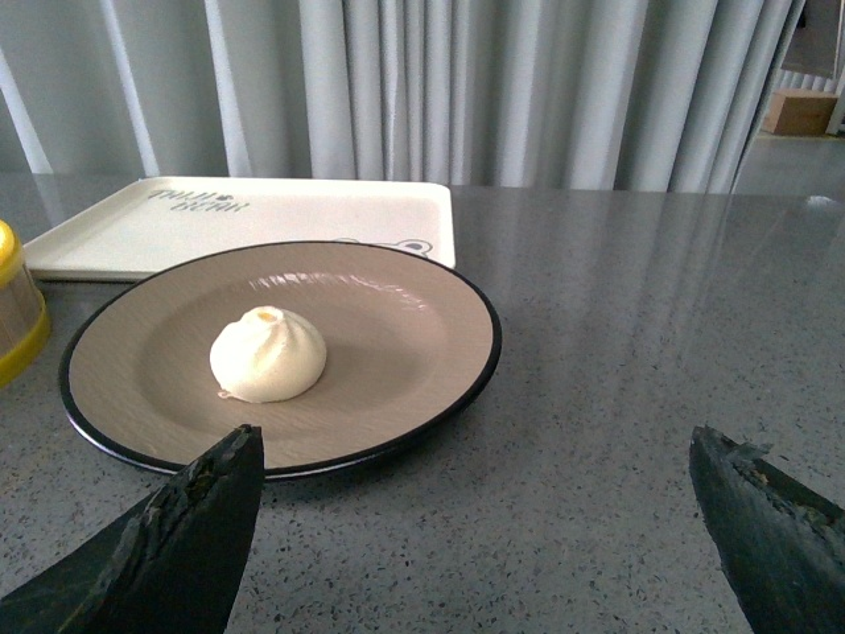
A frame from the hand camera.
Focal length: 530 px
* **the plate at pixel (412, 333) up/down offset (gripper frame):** down: 96 millimetres
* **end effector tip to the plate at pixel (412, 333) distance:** 222 millimetres
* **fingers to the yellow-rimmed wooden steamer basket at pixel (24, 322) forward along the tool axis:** 208 millimetres
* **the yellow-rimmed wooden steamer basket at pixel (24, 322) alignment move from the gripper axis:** left: 260 millimetres, down: 94 millimetres
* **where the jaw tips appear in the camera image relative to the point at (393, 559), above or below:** above
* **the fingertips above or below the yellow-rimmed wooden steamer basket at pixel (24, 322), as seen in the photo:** below
